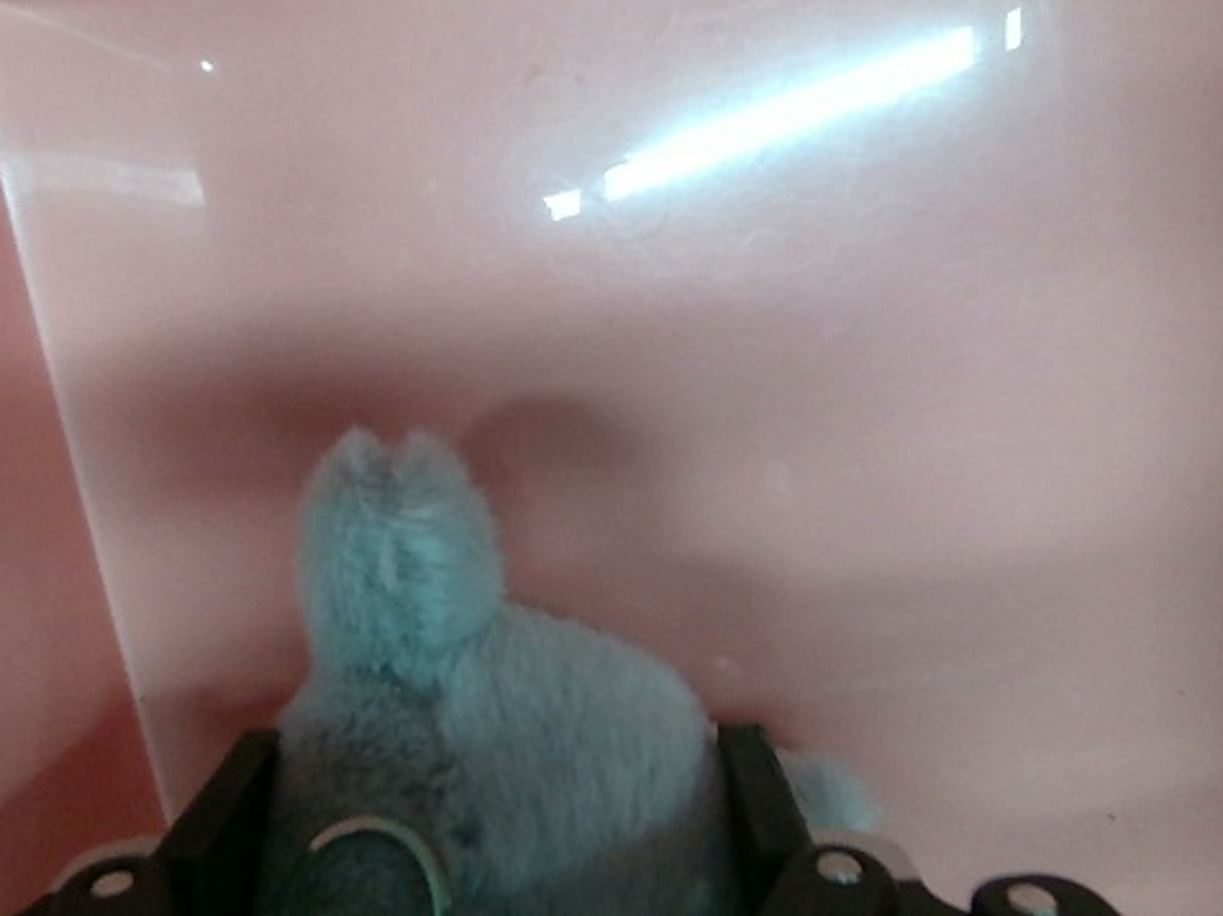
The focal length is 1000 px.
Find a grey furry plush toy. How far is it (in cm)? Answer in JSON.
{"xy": [483, 709], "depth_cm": 13.5}
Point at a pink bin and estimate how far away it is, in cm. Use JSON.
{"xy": [819, 298], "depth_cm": 16.9}
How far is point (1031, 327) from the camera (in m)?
0.168
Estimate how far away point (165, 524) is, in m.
0.180
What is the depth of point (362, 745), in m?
0.133
